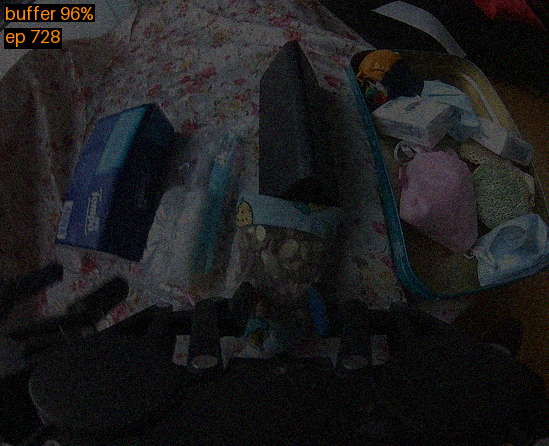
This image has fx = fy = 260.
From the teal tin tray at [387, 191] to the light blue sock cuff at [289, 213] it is 8.9cm.
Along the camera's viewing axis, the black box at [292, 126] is 16.7cm out.
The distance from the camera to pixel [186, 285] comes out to 17.3cm.
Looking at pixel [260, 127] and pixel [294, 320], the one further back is pixel [260, 127].
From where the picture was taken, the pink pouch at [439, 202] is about 15.4cm away.
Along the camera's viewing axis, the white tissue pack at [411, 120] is 18.6cm out.
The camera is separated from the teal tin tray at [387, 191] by 19.5cm.
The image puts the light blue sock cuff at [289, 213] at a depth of 16.6cm.
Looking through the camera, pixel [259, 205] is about 17.0cm away.
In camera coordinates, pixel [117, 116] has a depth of 20.7cm.
